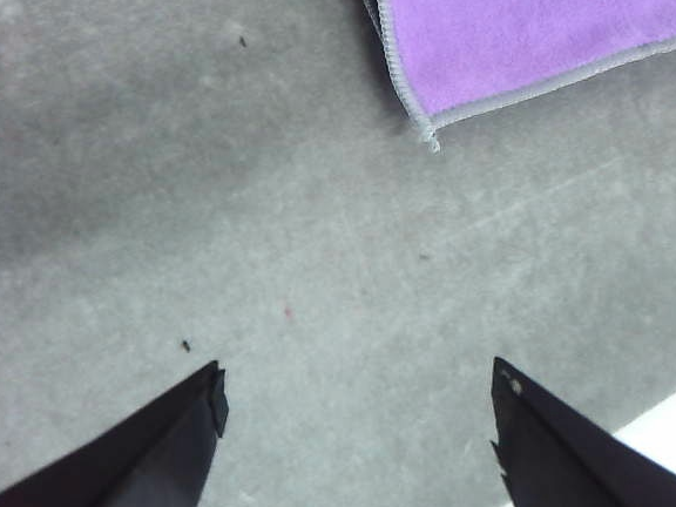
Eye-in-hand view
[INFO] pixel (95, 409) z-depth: 21.7cm
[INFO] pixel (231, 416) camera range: 23.4cm
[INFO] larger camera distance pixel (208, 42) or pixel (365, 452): pixel (365, 452)
